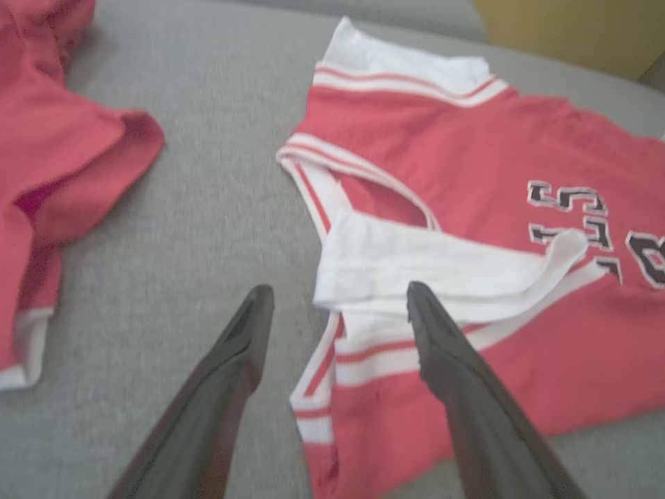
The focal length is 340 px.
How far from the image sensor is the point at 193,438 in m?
0.059

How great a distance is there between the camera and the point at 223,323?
13.9cm

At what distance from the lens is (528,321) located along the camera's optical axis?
0.517 ft

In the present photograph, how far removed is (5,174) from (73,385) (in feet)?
0.325

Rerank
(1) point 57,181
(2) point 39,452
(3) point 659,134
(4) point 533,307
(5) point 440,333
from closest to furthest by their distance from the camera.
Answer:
(5) point 440,333 → (2) point 39,452 → (1) point 57,181 → (4) point 533,307 → (3) point 659,134

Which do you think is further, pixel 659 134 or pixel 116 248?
pixel 659 134

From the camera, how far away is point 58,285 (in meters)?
0.128

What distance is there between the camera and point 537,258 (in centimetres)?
16.7

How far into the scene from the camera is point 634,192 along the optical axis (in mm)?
247

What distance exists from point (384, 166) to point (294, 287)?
0.093 meters

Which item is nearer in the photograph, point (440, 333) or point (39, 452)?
point (440, 333)

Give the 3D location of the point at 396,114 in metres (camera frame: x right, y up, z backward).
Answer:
(0.043, 0.091, -0.230)

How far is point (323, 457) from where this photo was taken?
116mm

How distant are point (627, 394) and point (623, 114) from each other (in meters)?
0.329

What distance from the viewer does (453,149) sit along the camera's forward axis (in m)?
0.222

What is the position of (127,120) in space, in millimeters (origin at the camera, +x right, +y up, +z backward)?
(-97, 61, -162)

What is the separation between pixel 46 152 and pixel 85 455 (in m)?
0.129

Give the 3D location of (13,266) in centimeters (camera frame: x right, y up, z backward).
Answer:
(-11.2, -0.6, -11.6)

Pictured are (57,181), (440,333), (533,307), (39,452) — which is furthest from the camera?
(533,307)

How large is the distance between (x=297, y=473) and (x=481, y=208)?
0.166 metres

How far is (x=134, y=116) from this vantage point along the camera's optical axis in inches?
6.44

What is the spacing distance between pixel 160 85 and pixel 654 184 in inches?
14.48
